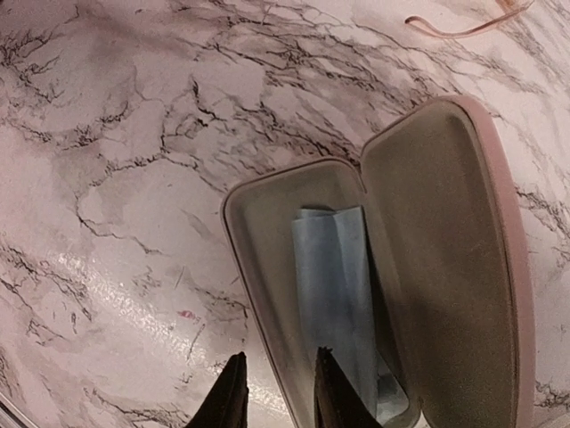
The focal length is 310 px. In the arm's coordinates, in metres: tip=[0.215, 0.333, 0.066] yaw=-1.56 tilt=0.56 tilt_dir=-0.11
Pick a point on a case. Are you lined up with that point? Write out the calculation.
Case: pixel (432, 185)
Going straight down, the gripper lands at: (272, 326)
Gap right in the picture ≈ 0.060 m
Gap up in the picture ≈ 0.062 m
Picture right, in the arm's axes = (cos(yaw), sin(yaw)) = (cos(-1.56), sin(-1.56)) = (0.011, -1.000)
Picture up, in the arm's axes = (-sin(yaw), cos(yaw)) = (1.000, 0.011)
Move = gap right × picture right + gap up × picture up = 0.060 × (0.011, -1.000) + 0.062 × (1.000, 0.011) = (0.063, -0.059) m
Goal = tip + move = (0.215, 0.333) + (0.063, -0.059) = (0.278, 0.274) m
Distance to move = √(0.063² + (-0.059)²) = 0.086 m
Lined up (within 0.02 m)? 0.086 ≥ 0.02, so no
